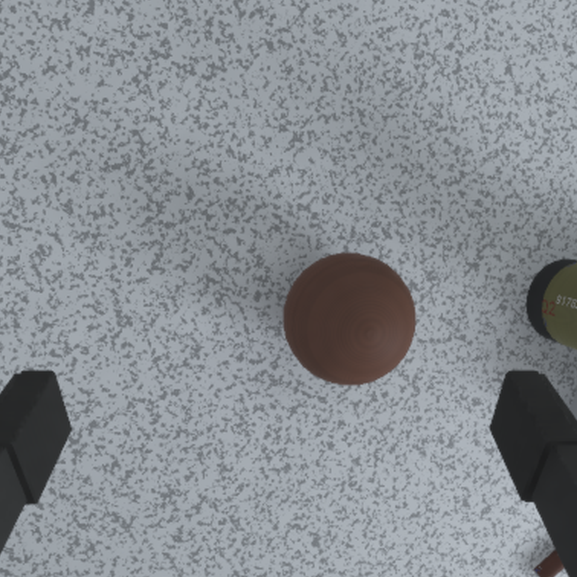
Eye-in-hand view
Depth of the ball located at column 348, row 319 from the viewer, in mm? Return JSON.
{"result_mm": 223}
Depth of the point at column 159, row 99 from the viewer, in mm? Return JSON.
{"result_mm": 255}
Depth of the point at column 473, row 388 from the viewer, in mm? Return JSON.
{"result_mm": 313}
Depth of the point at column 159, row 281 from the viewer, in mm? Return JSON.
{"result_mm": 269}
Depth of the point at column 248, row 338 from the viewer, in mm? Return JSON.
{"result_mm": 283}
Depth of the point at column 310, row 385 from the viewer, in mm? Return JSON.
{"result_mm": 294}
